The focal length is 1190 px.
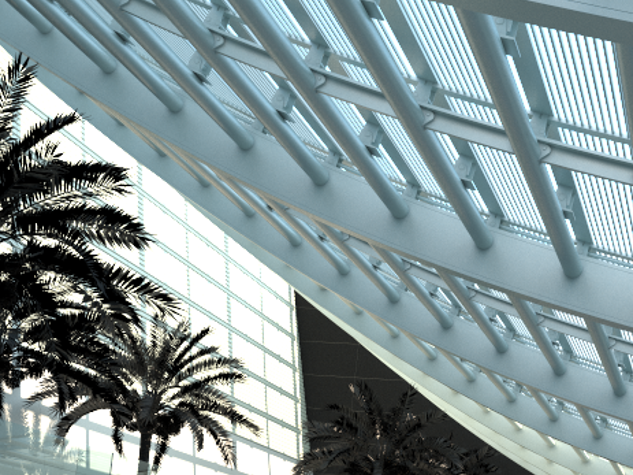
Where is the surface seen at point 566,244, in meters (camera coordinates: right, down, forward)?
(2.25, 0.05, 10.98)

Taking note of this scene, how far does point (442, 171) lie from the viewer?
10417 mm

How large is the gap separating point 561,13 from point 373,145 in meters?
5.53

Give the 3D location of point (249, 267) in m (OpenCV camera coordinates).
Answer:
(-2.30, 1.06, 42.58)

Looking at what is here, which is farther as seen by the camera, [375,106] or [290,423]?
[290,423]

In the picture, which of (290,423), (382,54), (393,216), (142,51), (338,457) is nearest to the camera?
(382,54)

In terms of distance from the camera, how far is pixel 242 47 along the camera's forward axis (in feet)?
34.0

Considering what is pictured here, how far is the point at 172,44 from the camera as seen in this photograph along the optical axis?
12.7 meters

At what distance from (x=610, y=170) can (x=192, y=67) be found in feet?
15.4

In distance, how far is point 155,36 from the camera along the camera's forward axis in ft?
37.4

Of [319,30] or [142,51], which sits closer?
[319,30]

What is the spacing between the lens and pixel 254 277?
43.0m

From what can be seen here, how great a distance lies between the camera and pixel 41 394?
1025 inches

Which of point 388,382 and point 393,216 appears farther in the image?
point 388,382

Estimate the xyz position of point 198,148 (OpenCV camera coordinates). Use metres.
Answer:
(-1.25, -0.89, 13.66)

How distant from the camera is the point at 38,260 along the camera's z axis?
14638mm

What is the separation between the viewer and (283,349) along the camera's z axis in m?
44.2

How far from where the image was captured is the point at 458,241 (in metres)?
12.4

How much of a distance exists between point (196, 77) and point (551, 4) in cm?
654

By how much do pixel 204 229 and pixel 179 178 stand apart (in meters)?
18.6

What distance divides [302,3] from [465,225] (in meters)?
3.12

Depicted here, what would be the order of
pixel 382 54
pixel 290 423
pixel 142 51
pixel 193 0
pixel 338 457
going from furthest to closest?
pixel 290 423, pixel 338 457, pixel 142 51, pixel 193 0, pixel 382 54

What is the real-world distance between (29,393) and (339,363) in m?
20.0
